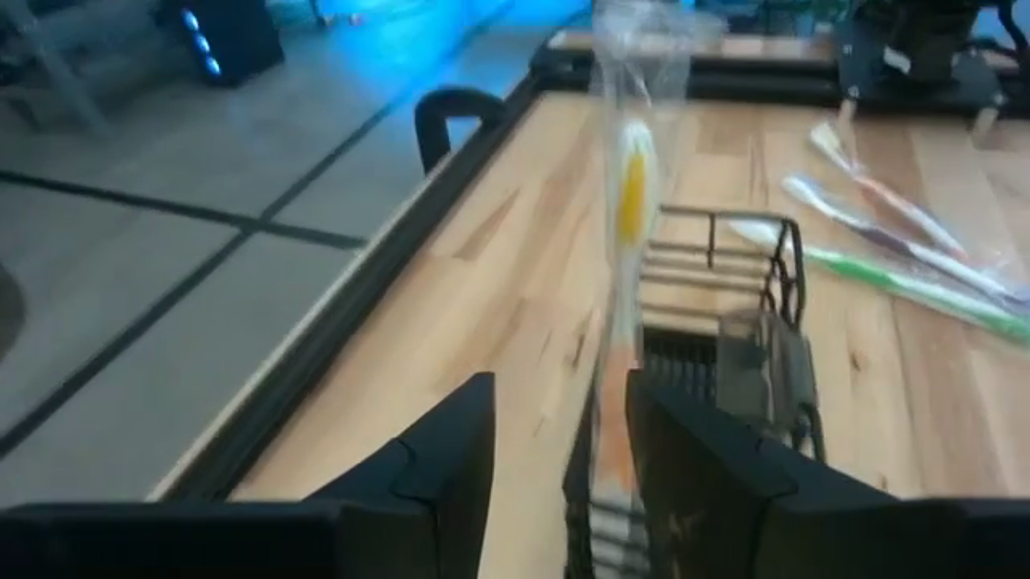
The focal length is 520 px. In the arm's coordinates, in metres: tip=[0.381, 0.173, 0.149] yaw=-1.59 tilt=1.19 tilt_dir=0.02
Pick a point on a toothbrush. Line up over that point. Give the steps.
Toothbrush: pixel (945, 299)
Going straight down, the gripper lands: below the picture
Error right in the picture ≈ 0.233 m
Error up in the picture ≈ 0.163 m
Picture right, in the arm's axes = (cos(yaw), sin(yaw)) = (cos(-1.59), sin(-1.59)) = (-0.019, -1.000)
Picture up, in the arm's axes = (-sin(yaw), cos(yaw)) = (1.000, -0.019)
Move = error right × picture right + error up × picture up = 0.233 × (-0.019, -1.000) + 0.163 × (1.000, -0.019) = (0.159, -0.236) m
New position = tip + move = (0.381, 0.173) + (0.159, -0.236) = (0.540, -0.063) m
Length of the move = √(0.159² + (-0.236)²) = 0.285 m
Lined up before moving (within 0.02 m)? 0.285 ≥ 0.02, so no
